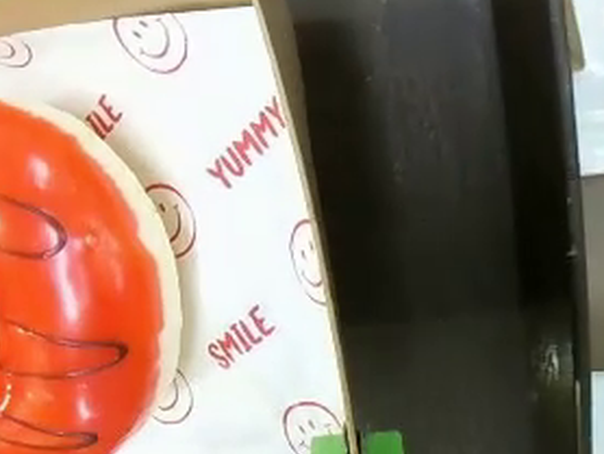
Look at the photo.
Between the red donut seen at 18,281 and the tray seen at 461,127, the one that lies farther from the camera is the tray.
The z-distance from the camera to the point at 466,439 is 0.198 metres.
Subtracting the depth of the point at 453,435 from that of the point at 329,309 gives -0.044 metres.
